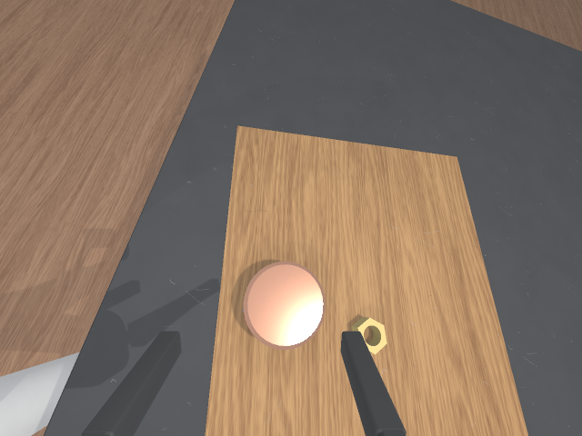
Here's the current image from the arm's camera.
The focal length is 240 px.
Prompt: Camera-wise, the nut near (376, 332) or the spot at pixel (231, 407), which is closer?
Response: the spot at pixel (231, 407)

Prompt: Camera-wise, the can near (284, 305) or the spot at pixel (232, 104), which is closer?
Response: the can near (284, 305)

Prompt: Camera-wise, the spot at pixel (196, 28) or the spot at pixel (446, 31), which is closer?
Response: the spot at pixel (446, 31)

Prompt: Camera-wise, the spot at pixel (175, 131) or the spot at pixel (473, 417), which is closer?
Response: the spot at pixel (473, 417)

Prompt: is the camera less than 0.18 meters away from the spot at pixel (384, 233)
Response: no

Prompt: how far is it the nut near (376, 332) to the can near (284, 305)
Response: approximately 0.119 meters

